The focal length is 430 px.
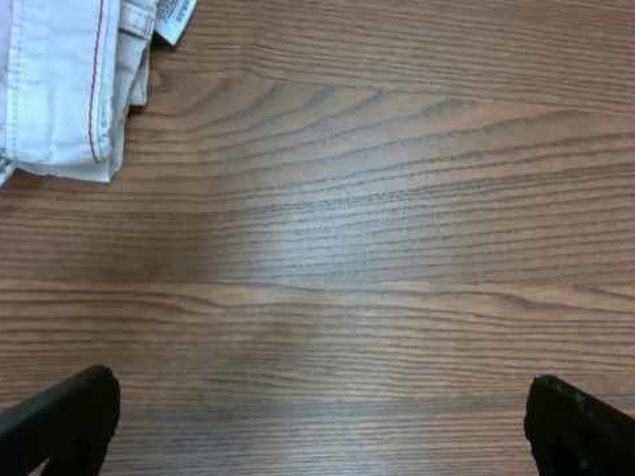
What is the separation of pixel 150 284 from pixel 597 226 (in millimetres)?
292

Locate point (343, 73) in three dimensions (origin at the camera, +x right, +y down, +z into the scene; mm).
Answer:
(16, -102, 265)

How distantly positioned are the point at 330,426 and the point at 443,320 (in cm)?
9.6

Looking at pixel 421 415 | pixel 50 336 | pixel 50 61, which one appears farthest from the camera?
pixel 421 415

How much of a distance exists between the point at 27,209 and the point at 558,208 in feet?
1.067

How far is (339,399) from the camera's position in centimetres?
26.0

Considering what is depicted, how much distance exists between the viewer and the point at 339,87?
0.265 metres

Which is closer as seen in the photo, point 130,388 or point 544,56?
point 130,388

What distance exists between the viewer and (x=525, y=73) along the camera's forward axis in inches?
11.15

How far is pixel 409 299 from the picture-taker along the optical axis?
26.8 cm

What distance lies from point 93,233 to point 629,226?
13.60 inches

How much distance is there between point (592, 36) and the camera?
11.47 inches

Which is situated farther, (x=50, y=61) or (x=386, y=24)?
(x=386, y=24)

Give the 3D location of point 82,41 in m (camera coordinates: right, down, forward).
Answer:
(-0.094, -0.079, 0.173)

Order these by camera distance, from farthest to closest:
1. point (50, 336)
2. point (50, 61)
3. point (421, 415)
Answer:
point (421, 415) → point (50, 336) → point (50, 61)

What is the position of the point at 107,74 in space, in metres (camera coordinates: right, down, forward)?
(-0.085, -0.067, 0.176)

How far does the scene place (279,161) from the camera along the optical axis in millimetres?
258

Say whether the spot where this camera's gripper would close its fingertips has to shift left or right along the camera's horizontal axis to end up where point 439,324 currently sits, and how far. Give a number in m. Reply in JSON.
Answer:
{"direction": "right", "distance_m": 0.077}

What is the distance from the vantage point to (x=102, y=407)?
0.297ft

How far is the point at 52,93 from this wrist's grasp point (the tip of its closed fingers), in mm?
160

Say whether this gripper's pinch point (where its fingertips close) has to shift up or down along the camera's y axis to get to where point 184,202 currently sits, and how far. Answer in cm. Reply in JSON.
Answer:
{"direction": "up", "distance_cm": 5.4}

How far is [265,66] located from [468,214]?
157 millimetres

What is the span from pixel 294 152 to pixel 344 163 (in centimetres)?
3.1

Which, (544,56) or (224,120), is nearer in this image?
(224,120)

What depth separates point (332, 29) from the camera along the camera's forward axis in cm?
26.5

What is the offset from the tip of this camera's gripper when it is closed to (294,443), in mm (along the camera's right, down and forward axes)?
(-15, 89, 160)

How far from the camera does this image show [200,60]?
25.3 cm
